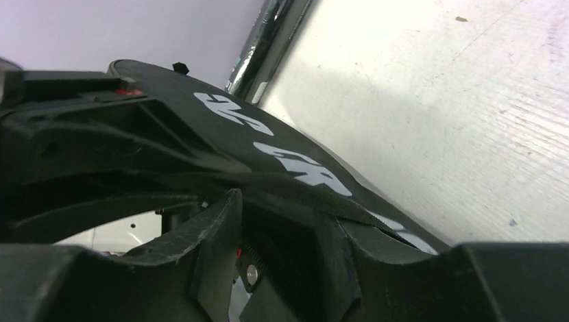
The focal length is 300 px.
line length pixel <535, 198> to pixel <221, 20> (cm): 57.4
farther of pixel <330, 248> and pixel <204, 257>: pixel <330, 248>
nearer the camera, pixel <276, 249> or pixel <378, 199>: pixel <276, 249>
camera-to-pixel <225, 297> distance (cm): 10.8
